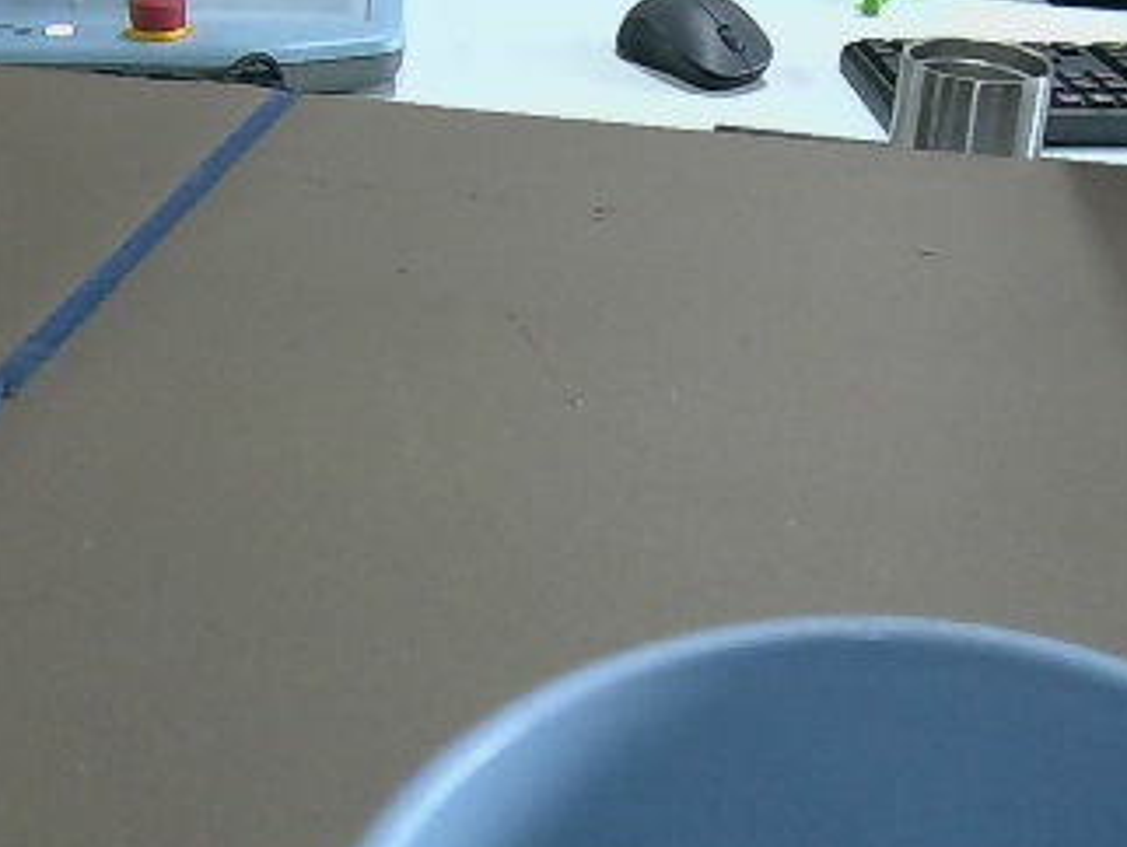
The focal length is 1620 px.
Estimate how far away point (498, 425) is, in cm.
38.8
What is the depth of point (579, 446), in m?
0.383
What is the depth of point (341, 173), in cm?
51.8
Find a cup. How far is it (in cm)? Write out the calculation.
Position in the image: (967, 96)
Endpoints: (899, 91), (1049, 101)
Size in the image = √((1049 − 899)² + (101 − 91)²) = 150 px
Physical size ≈ 5.5 cm
Distance from the camera = focal length × physical size / size in the image = 1620 × 5.5 / 150 = 59.4 cm
